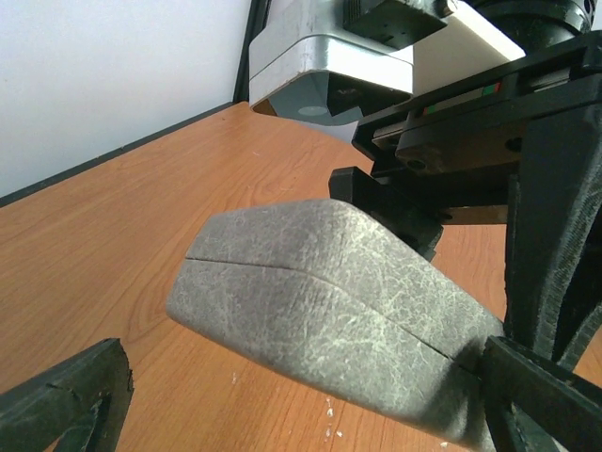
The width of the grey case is 3cm.
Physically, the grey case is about 8cm in length.
